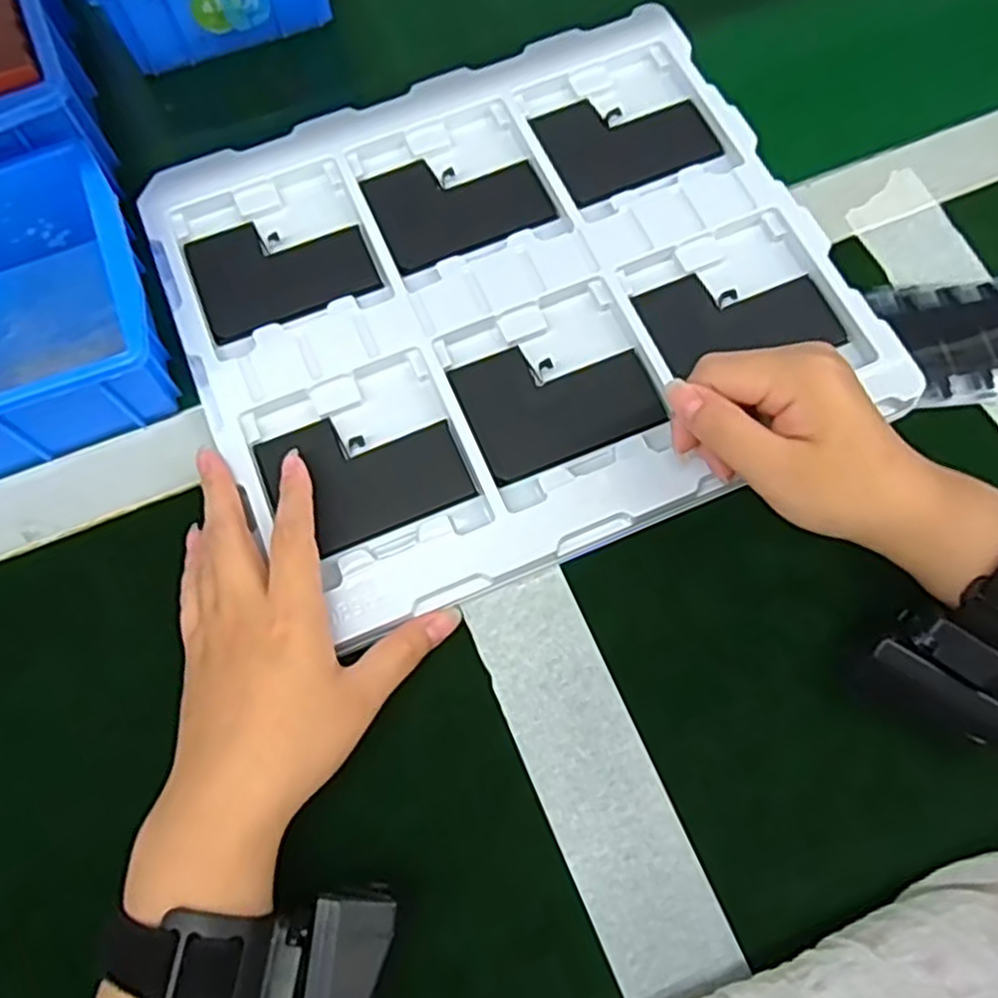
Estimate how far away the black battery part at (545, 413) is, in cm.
39.1
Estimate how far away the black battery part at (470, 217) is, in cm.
43.1
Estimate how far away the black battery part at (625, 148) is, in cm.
44.1
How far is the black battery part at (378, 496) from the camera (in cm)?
38.4
